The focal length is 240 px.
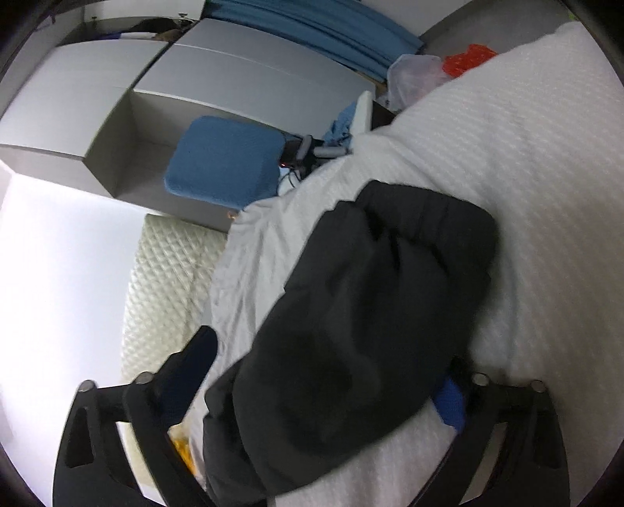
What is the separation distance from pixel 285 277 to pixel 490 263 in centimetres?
27.6

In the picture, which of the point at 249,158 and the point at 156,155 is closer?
the point at 249,158

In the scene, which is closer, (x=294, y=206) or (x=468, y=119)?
(x=468, y=119)

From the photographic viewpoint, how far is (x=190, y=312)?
1.011 metres

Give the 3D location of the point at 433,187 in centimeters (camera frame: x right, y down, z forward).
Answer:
(7.1, -4.2, 12.1)

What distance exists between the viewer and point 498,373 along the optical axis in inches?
2.51

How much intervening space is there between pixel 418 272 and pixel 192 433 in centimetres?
89.7

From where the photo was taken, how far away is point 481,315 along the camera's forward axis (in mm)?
79

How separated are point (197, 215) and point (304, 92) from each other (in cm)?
79.1

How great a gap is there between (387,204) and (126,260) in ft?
4.298

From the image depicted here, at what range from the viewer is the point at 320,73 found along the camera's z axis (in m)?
0.976

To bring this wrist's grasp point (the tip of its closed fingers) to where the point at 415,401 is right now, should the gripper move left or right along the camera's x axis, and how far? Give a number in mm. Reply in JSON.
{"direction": "right", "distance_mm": 41}

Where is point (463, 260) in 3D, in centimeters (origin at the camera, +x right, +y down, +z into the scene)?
(5.8, 0.0, 7.7)

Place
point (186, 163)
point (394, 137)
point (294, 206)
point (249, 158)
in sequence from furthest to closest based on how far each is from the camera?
point (249, 158) → point (186, 163) → point (294, 206) → point (394, 137)

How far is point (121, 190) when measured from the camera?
2.995 ft

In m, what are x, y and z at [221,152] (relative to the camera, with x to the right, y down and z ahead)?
(-0.311, -0.380, 0.742)

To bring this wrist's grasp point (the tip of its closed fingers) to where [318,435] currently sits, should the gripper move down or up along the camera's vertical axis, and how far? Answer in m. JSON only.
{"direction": "down", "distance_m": 0.045}

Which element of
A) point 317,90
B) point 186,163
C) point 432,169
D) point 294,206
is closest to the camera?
point 432,169

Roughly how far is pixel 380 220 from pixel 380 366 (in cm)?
7.2

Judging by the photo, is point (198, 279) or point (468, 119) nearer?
point (468, 119)

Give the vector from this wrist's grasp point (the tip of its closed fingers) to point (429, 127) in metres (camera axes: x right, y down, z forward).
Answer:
(0.084, -0.131, 0.006)

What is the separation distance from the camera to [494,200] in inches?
3.13

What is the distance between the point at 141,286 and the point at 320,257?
113.8cm

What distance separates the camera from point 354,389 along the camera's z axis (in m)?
0.088

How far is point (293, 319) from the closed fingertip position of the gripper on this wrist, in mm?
11

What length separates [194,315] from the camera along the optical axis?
101.5cm

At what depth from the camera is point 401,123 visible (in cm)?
17.4
